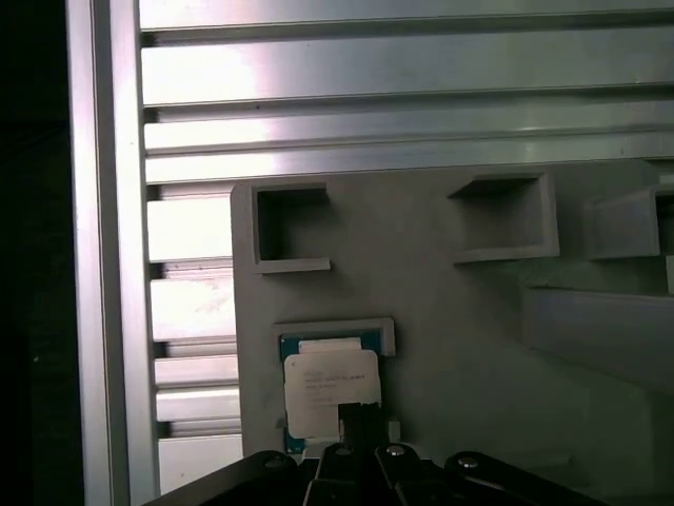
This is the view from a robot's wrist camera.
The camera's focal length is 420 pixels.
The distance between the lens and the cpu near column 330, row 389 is 7 inches.
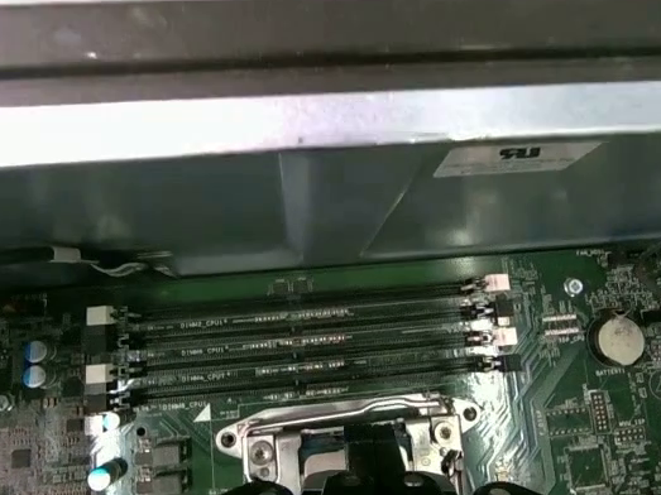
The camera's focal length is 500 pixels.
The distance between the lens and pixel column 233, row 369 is 8 inches.
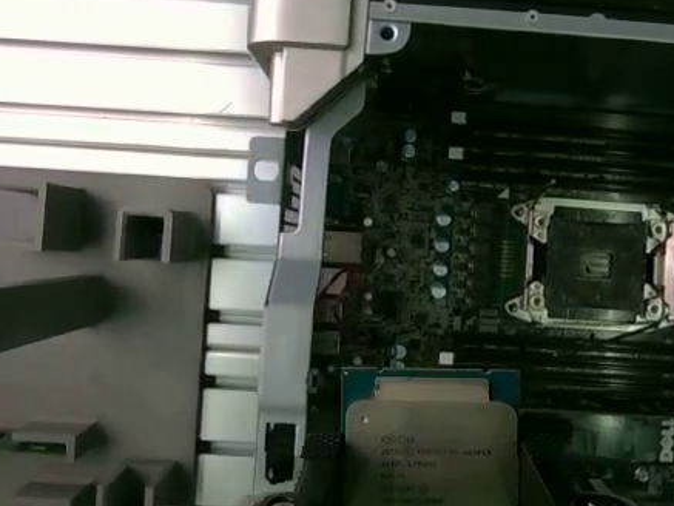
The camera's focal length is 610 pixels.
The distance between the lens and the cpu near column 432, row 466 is 6 inches.
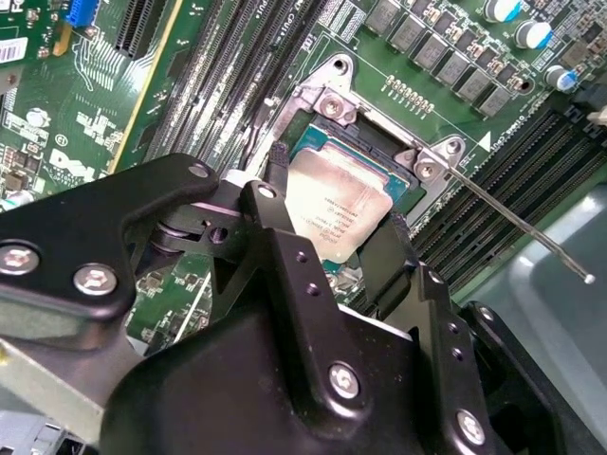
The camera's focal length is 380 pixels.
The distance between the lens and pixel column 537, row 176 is 6 inches.
